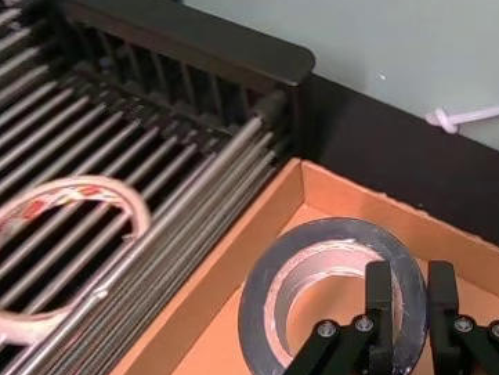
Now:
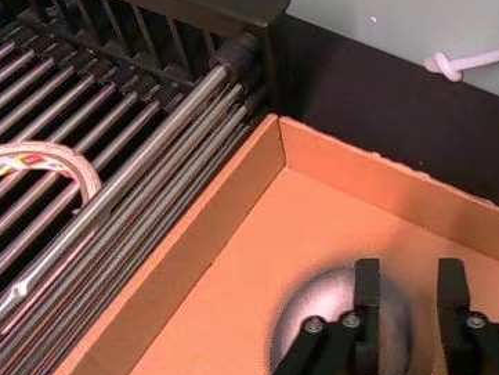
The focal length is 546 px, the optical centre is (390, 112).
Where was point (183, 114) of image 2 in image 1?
[224, 158]
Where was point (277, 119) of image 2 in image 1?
[299, 162]
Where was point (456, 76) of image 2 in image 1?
[453, 129]
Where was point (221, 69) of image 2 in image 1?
[257, 120]
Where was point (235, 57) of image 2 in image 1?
[269, 110]
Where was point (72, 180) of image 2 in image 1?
[122, 210]
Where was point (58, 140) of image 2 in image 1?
[111, 175]
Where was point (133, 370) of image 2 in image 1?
[172, 373]
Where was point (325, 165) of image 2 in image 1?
[338, 203]
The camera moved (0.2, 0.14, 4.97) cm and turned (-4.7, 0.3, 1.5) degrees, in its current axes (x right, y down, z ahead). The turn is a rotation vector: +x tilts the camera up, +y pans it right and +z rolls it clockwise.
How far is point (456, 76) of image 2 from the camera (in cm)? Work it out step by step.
Same point in image 1: (453, 129)
Lens distortion: small
With the camera's turn undone = (453, 129) rotated by (4.7, -0.3, -1.5) degrees = (450, 83)
Shift in y = 83 - 76 = 7 px, too small to triangulate
Depth by eye ~ 34.5 cm
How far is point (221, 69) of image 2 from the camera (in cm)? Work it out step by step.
Same point in image 1: (257, 120)
Lens distortion: small
With the camera's turn undone = (257, 120) rotated by (4.7, -0.3, -1.5) degrees = (253, 79)
Shift in x = 253 - 221 = 32 px
Pixels from centre = 253 - 390 = -137 px
Depth = (focal length * move right - pixels from centre * move ahead) / shift = (546 * 0.2 - (-137) * 4.97) / 32 = (109.2 - (-680.89)) / 32 = 790.09 / 32 = 24.7 cm
